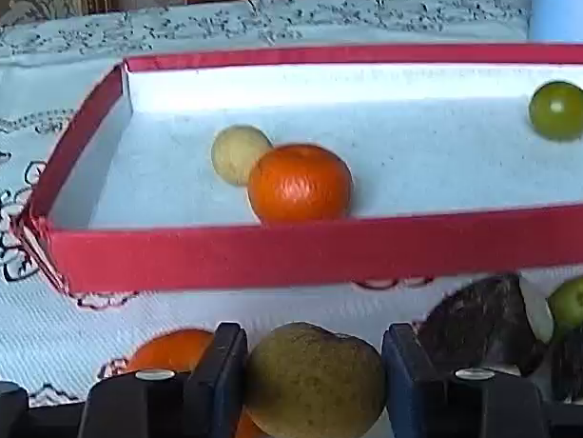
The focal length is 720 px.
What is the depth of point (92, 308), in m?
0.260
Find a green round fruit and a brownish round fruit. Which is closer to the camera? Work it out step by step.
Green round fruit: at (561, 109), depth: about 36.7 cm
Brownish round fruit: at (314, 385), depth: about 13.5 cm
Compare the depths: 13.5 < 36.7
Answer: brownish round fruit
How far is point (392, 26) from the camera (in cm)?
60.9
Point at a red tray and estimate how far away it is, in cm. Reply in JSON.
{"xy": [398, 249], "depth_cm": 26.3}
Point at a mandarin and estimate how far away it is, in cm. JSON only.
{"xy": [300, 185], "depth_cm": 29.0}
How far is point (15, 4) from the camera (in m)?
0.994
